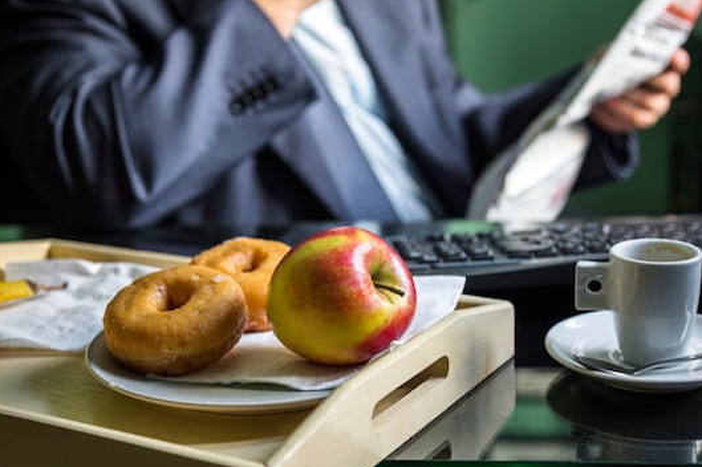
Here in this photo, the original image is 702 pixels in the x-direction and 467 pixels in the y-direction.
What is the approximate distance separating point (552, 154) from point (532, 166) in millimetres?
49

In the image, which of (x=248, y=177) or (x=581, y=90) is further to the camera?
(x=248, y=177)

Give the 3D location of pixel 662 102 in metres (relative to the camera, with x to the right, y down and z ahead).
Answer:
(0.43, -0.18, 1.40)

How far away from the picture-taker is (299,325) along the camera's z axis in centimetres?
65

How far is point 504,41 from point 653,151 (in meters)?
0.51

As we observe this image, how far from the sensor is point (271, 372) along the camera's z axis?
66 centimetres

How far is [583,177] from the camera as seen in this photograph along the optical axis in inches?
62.9

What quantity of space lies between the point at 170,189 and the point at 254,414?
0.72 m

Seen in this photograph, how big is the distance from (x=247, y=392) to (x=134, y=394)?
70 mm

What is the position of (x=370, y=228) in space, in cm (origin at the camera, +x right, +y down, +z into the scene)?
(2, -1, 111)

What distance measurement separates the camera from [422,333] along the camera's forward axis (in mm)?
652

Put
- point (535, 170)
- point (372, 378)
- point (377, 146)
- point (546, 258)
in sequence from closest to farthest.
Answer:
point (372, 378) → point (546, 258) → point (535, 170) → point (377, 146)

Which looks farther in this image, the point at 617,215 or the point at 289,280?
the point at 617,215

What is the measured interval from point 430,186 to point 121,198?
0.55 m

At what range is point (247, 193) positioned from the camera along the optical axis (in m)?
1.46

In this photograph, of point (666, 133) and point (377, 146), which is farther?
point (666, 133)

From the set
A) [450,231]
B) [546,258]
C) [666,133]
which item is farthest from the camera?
[666,133]

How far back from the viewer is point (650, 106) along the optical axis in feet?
4.62

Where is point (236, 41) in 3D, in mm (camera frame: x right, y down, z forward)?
(-148, -249, 1312)

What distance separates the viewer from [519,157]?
4.24 ft

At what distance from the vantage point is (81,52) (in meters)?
1.35

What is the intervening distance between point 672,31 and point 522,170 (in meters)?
0.25

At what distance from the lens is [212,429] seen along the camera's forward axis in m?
0.61
